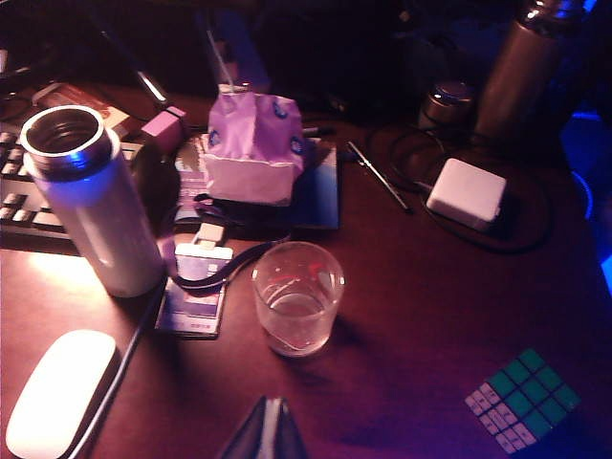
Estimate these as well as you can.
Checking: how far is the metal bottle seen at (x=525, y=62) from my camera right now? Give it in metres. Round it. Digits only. 0.51
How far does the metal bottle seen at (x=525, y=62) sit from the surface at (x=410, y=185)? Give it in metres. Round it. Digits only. 0.19
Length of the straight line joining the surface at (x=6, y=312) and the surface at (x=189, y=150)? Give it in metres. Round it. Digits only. 0.28
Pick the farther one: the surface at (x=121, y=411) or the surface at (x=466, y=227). surface at (x=466, y=227)
